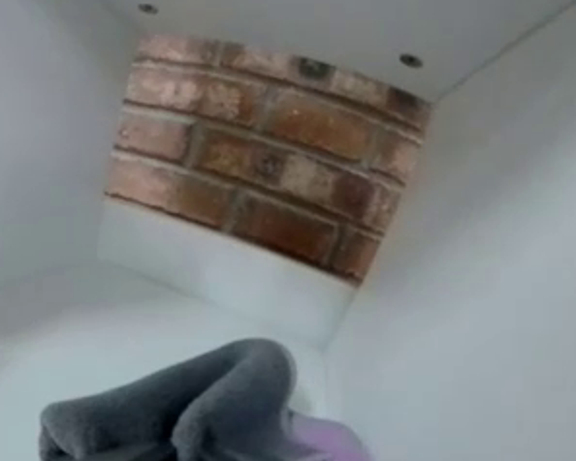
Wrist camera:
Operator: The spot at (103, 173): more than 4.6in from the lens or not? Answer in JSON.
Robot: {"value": true}
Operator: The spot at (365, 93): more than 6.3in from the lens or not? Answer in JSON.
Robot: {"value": true}
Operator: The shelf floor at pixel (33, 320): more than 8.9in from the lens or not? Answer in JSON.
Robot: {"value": false}
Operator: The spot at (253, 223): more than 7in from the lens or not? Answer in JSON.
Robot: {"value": true}
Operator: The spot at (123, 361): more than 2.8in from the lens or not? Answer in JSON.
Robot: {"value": true}
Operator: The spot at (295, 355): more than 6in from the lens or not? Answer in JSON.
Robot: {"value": true}
